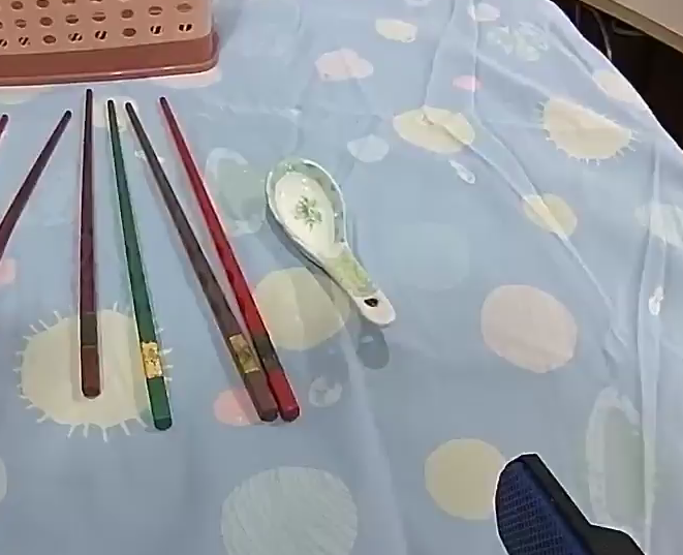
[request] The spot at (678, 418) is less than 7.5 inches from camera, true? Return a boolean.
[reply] false
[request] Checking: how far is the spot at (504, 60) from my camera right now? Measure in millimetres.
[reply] ~460 millimetres
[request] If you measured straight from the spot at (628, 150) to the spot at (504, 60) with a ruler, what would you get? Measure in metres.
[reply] ~0.125 metres
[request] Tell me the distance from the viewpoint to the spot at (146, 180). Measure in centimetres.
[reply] ~33.8 centimetres
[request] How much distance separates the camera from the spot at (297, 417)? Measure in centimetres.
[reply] ~24.6 centimetres
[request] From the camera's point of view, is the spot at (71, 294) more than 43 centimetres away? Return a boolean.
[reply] false
